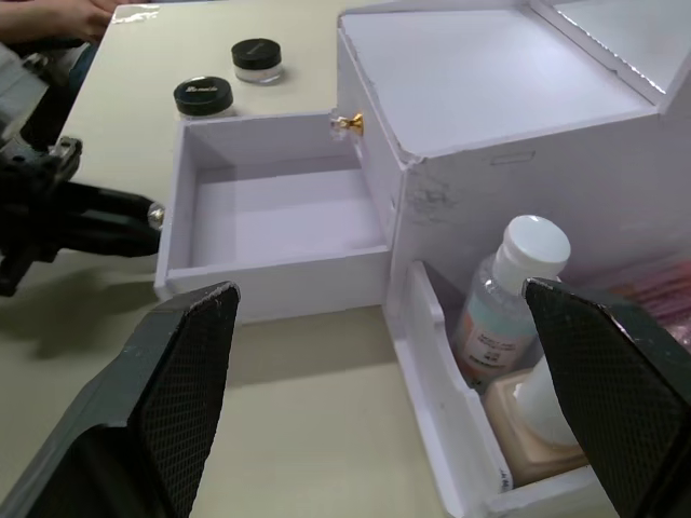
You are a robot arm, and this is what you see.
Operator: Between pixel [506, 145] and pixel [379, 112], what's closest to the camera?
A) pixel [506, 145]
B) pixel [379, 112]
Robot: A) pixel [506, 145]
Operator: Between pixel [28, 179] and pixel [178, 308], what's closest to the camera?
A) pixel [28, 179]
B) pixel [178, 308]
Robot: B) pixel [178, 308]
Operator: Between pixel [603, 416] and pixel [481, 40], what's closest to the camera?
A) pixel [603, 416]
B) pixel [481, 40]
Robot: A) pixel [603, 416]
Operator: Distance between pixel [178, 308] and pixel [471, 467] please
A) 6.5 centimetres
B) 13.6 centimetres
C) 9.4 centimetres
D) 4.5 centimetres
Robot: B) 13.6 centimetres
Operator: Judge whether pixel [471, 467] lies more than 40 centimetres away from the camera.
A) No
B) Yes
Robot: A) No
